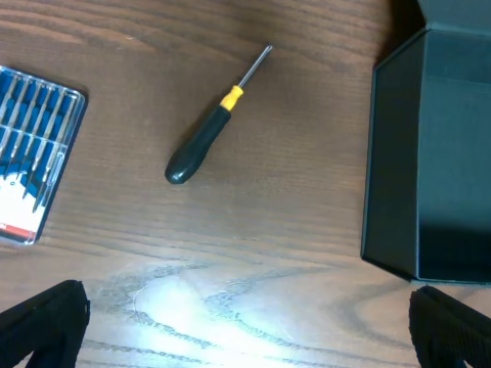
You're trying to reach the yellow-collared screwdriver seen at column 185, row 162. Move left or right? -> Left
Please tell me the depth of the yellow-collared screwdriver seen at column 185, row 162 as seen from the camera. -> ~273 millimetres
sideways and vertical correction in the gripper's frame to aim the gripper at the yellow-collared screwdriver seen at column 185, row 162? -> 53 millimetres left, 31 millimetres down
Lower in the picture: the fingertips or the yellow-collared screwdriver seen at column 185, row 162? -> The fingertips
